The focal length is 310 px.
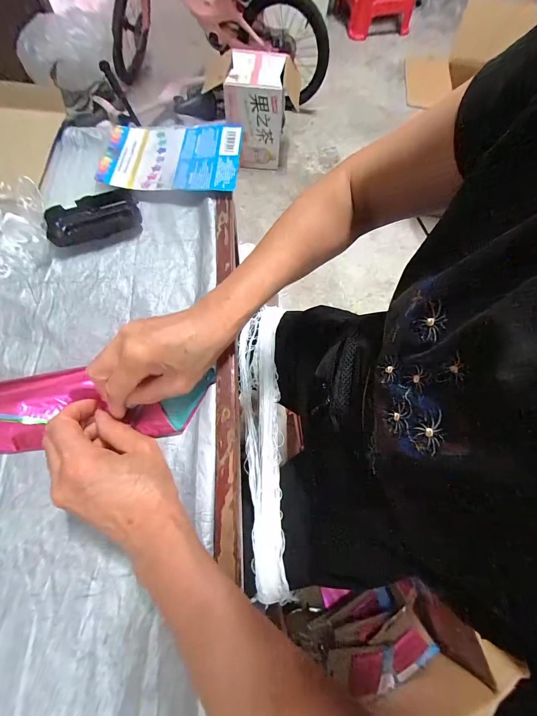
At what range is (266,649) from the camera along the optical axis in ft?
0.654

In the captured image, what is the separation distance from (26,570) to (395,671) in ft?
2.586

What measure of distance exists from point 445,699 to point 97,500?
901mm

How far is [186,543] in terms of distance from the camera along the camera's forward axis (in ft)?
0.743

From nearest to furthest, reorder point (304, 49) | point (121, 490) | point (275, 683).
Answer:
1. point (275, 683)
2. point (121, 490)
3. point (304, 49)

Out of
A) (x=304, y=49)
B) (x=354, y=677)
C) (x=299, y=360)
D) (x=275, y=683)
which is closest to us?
(x=275, y=683)

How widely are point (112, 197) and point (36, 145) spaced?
6.50 inches

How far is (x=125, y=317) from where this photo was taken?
353mm

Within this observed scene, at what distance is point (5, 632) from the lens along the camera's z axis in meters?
0.249

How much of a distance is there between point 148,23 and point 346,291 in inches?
61.40

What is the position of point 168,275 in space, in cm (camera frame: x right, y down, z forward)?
(-12.1, -10.1, 37.3)

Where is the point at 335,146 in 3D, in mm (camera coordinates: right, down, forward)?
(325, -1028, 1485)

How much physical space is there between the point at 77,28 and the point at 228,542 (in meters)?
1.913

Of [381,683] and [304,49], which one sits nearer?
[381,683]

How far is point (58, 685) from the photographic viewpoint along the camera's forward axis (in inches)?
9.42

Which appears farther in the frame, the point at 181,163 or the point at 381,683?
the point at 381,683

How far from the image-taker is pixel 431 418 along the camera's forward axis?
0.223 m

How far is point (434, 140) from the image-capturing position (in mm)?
275

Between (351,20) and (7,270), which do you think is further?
(351,20)

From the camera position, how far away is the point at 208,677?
0.620ft

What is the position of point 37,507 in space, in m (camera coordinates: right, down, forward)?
(-0.214, 0.139, 0.283)

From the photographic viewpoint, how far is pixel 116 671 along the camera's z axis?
242 millimetres

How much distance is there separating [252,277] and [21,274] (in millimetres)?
285
